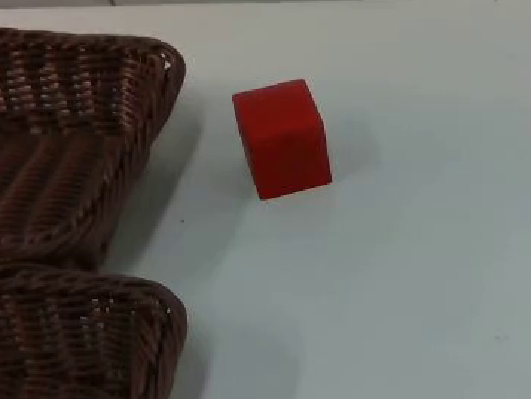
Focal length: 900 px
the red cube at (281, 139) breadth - 5 centimetres
